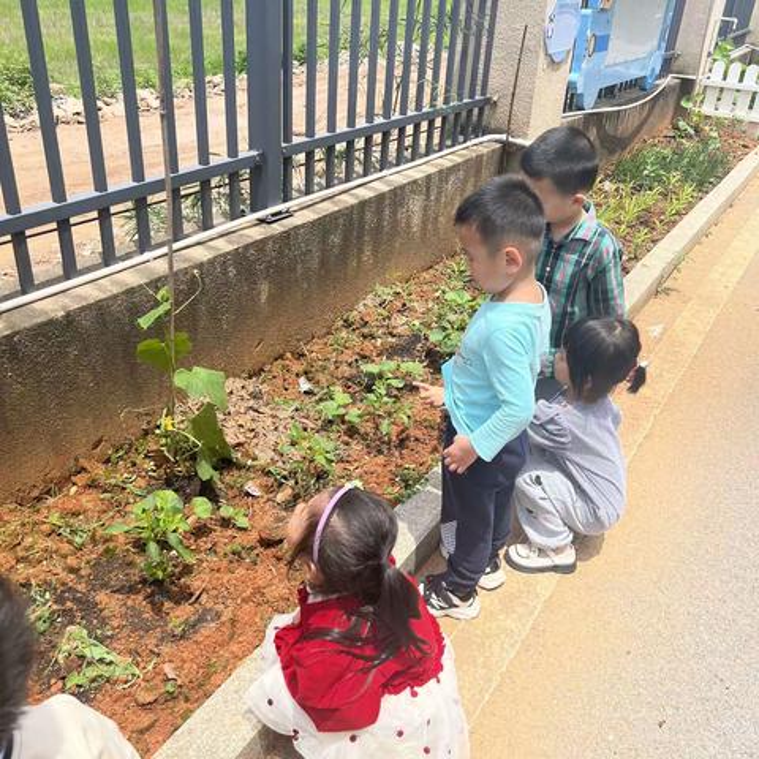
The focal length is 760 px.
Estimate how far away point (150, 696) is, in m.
2.13
